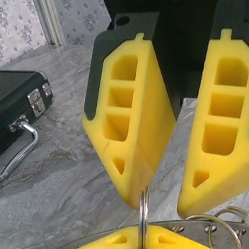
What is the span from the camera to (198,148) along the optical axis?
92mm

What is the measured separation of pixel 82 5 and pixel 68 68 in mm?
256

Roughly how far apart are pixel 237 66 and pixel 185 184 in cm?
4.4

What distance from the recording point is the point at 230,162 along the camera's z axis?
0.09 metres

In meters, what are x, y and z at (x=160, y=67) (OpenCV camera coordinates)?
(0.015, -0.024, 0.120)

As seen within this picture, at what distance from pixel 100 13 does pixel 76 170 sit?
555 mm

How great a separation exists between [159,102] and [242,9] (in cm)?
4.8

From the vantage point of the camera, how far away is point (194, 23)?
0.12 metres

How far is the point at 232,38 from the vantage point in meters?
0.10

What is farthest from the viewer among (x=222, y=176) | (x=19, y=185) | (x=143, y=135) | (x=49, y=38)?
(x=49, y=38)

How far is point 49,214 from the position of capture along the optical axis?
0.992 ft

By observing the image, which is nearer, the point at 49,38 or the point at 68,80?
the point at 68,80

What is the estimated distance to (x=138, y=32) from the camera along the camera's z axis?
4.46 inches

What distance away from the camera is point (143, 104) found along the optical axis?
0.11 m

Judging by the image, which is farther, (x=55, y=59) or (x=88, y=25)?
(x=88, y=25)

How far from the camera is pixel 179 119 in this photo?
407 mm

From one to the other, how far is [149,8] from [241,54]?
48 mm

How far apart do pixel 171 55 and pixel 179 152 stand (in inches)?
9.00

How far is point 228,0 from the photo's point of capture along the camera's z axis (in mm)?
100

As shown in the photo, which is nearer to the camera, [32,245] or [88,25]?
[32,245]

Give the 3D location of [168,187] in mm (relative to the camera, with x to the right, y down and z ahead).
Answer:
(49, 70, 305)

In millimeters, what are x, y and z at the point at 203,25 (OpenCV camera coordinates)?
(34, -42, 119)

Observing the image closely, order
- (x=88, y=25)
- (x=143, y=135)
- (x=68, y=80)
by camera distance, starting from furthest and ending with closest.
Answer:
1. (x=88, y=25)
2. (x=68, y=80)
3. (x=143, y=135)
